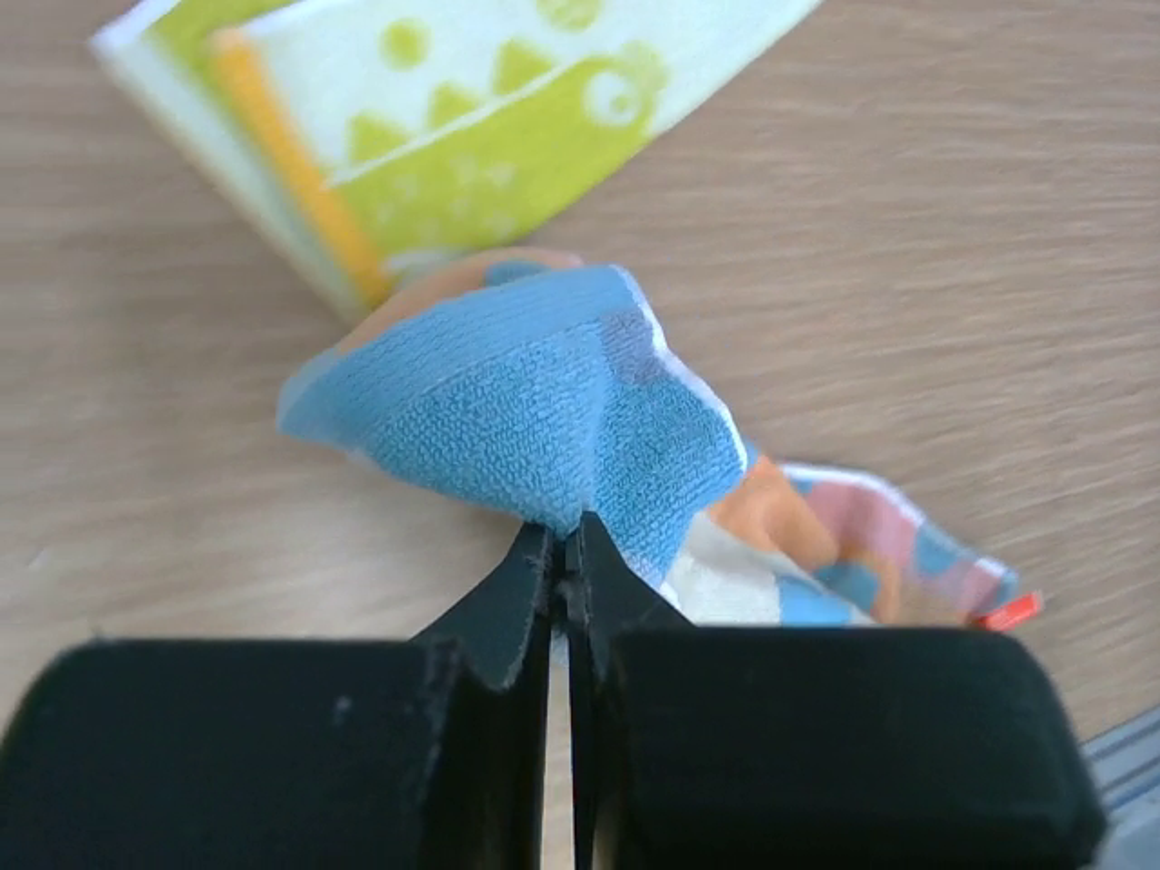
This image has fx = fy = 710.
distance between the blue towel at (537,399) and the red label at (1017,611): 41.3 centimetres
the red label z-depth: 43.7 centimetres
the blue towel measured length: 9.0 centimetres
